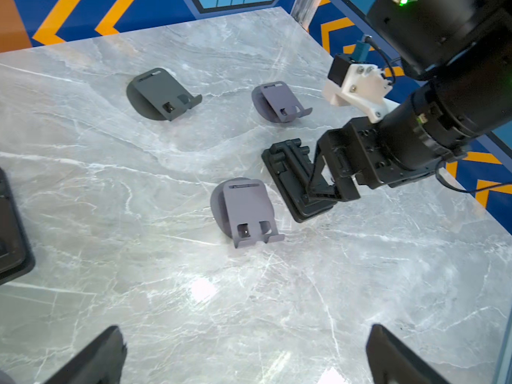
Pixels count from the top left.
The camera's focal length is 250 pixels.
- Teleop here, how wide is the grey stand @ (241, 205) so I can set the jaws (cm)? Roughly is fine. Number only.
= 7
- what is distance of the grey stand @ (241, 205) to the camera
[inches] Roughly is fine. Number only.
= 12
